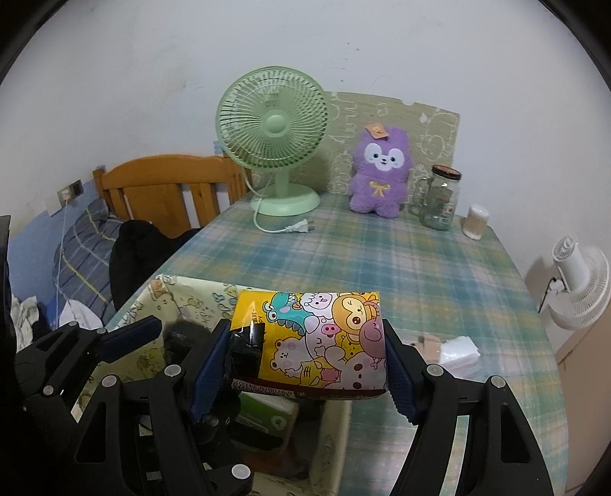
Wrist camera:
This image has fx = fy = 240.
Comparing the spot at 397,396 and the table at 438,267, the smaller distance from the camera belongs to the spot at 397,396.
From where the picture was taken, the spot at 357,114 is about 48.9 centimeters away.
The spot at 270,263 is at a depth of 38.5 centimeters.
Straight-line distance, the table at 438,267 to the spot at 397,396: 36.7 centimeters.
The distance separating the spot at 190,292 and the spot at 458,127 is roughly 65.2 centimeters.
